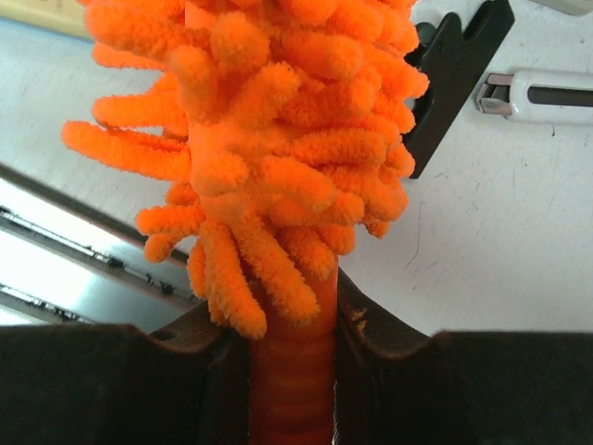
measured depth of pixel (173, 72):
7.1 cm
pixel (224, 151) vs pixel (469, 58) farther:
pixel (469, 58)
measured depth of pixel (353, 433):
7.6 cm
pixel (173, 72) ↔ pixel (444, 231) distance:
17.4 cm
